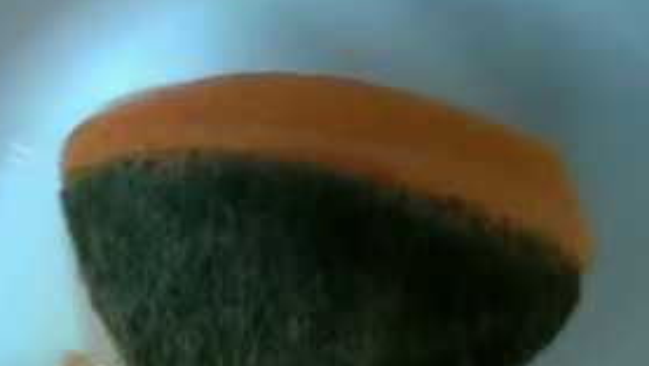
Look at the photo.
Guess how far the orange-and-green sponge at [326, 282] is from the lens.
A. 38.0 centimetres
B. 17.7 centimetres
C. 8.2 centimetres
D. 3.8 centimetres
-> C.
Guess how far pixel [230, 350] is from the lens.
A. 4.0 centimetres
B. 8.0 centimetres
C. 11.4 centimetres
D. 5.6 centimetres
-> B.
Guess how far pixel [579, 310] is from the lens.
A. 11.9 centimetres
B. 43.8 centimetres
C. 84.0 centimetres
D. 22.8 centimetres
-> A.
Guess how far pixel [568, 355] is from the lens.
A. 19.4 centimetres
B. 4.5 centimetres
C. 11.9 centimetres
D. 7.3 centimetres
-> C.
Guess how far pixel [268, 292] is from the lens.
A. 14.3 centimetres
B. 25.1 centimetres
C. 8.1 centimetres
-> C.
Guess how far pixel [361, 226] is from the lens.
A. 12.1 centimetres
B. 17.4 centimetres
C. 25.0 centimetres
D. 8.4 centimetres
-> D.
